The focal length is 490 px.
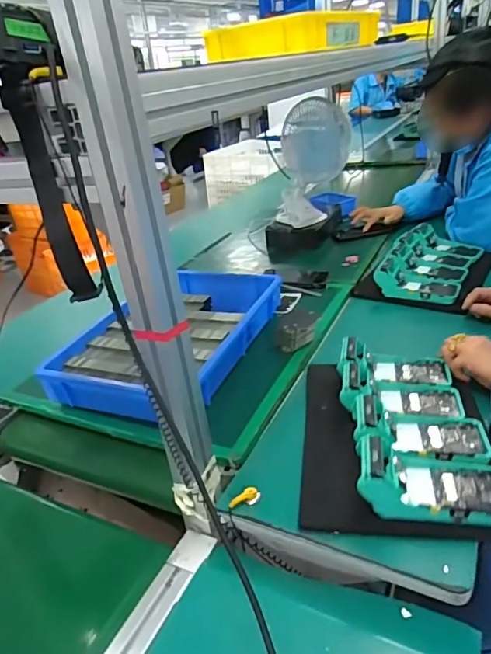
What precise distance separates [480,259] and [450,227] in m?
0.149

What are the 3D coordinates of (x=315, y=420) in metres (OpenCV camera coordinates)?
(0.106, 0.143, 0.741)

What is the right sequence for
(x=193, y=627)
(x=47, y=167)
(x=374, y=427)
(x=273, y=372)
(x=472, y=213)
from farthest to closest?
(x=472, y=213) > (x=273, y=372) > (x=374, y=427) > (x=193, y=627) > (x=47, y=167)

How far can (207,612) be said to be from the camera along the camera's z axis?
0.520 metres

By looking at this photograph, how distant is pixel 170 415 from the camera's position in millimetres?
533

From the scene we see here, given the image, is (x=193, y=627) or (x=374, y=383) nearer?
(x=193, y=627)

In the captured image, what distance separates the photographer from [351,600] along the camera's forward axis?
539 mm

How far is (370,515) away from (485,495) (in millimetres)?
135

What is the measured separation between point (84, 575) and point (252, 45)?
3.937 ft

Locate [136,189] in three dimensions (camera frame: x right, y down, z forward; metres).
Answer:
(-0.094, -0.118, 0.419)

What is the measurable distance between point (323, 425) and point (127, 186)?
472 millimetres

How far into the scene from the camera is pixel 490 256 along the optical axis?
1.206 m

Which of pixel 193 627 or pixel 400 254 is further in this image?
pixel 400 254

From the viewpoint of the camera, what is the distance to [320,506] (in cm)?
60.2

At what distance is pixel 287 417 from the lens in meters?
0.761

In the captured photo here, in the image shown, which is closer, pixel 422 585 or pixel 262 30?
pixel 422 585

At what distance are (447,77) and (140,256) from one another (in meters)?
0.964

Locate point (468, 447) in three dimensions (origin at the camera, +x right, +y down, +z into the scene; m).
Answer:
(0.289, 0.157, 0.631)

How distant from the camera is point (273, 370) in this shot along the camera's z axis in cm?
87.4

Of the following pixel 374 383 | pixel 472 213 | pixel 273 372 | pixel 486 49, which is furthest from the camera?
pixel 472 213

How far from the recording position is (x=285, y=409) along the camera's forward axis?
779 millimetres

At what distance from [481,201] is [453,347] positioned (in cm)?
58.3

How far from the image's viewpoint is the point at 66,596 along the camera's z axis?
102.2 cm
